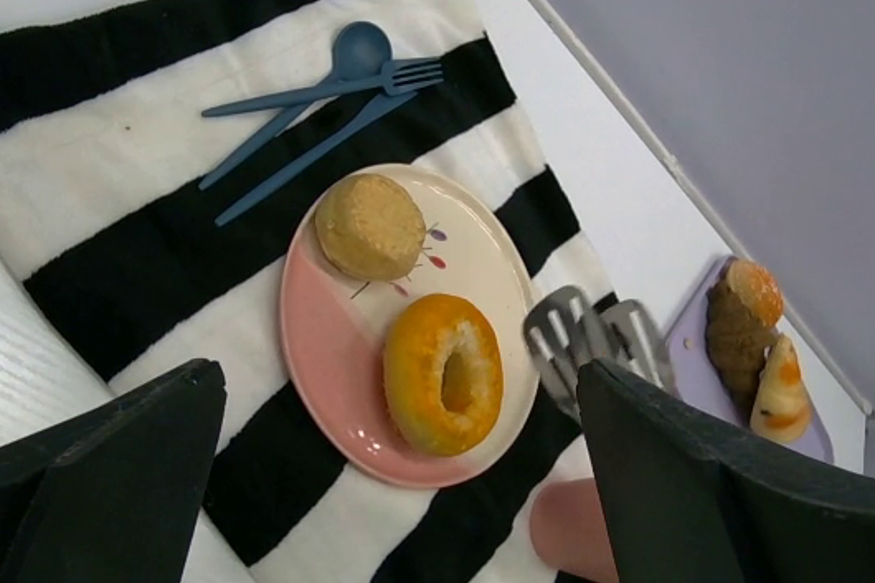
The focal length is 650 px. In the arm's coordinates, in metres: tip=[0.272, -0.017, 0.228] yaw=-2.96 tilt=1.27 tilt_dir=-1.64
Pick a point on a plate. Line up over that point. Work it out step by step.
Plate: pixel (339, 316)
Spot straight below the gripper: (143, 436)
Gap right in the image ≈ 0.102 m
Gap up in the image ≈ 0.076 m
Image right, in the arm's axes = (cos(yaw), sin(yaw)) = (cos(-2.96), sin(-2.96)) = (-0.984, -0.181)
Image up, in the arm's axes = (-sin(yaw), cos(yaw)) = (0.181, -0.984)
Move = gap right * image right + gap up * image up = 0.102 * (-0.984, -0.181) + 0.076 * (0.181, -0.984) = (-0.087, -0.093) m
Target = tip + move = (0.272, -0.017) + (-0.087, -0.093) = (0.185, -0.110) m
Distance to move = sqrt((-0.087)^2 + (-0.093)^2) = 0.127 m
Lined up before the move (within 0.02 m)? 0.127 >= 0.02, so no
